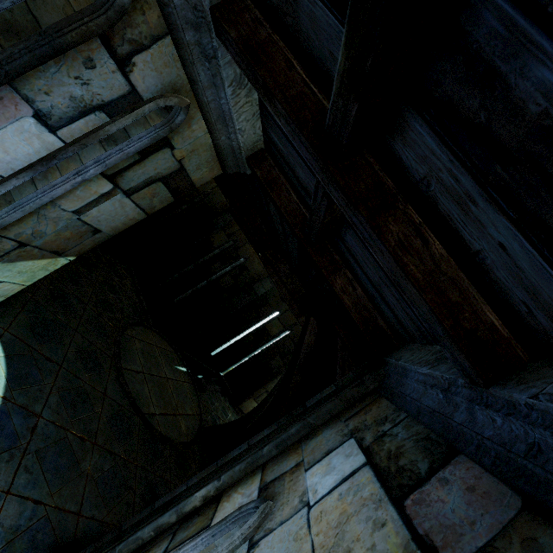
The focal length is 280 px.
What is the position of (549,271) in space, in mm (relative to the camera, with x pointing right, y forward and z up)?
(1069, 1081, 19)

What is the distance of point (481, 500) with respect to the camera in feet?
3.50

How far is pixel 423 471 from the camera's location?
54.3 inches

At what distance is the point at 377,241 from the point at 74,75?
2.37 meters

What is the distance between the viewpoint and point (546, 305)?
1.18m

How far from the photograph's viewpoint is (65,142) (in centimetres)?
231

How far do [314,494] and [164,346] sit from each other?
7.63m

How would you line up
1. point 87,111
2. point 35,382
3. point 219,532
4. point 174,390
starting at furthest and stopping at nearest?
point 174,390 > point 35,382 > point 87,111 > point 219,532

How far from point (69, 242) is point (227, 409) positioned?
28.6ft

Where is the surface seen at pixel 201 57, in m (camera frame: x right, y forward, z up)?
(-0.62, 2.28, 1.80)

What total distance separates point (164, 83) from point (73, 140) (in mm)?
904

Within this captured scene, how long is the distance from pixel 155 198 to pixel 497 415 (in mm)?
3806

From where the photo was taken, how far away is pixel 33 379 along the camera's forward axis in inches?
154

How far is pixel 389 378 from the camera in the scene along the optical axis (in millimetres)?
2627

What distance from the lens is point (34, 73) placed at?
1.83 m

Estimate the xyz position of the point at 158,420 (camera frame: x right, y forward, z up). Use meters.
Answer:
(-2.57, 6.02, -3.13)

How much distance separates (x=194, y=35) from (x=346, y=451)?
3.29m

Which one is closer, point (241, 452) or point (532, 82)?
point (532, 82)

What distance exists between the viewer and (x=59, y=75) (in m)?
1.91

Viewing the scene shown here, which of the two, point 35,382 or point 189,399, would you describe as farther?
point 189,399

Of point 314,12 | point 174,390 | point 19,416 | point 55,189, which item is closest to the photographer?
point 314,12

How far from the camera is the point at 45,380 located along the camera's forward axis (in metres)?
4.07

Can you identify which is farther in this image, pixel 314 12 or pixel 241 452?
pixel 241 452
